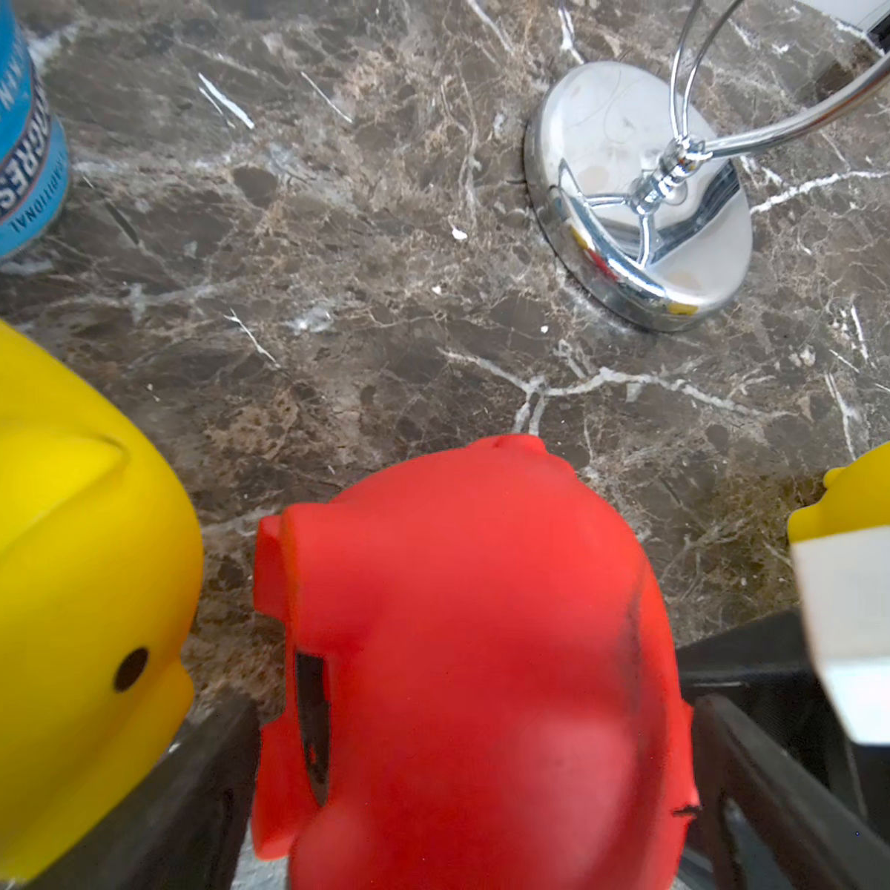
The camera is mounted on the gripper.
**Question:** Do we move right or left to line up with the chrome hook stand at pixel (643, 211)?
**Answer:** Right.

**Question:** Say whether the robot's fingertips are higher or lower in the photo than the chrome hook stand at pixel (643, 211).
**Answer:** The robot's fingertips are lower in the photo.

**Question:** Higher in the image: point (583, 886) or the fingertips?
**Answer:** The fingertips are higher in the image.

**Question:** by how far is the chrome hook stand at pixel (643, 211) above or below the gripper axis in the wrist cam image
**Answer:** You need 0.072 meters up.

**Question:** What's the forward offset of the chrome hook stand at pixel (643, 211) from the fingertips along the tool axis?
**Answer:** Approx. 0.215 meters.

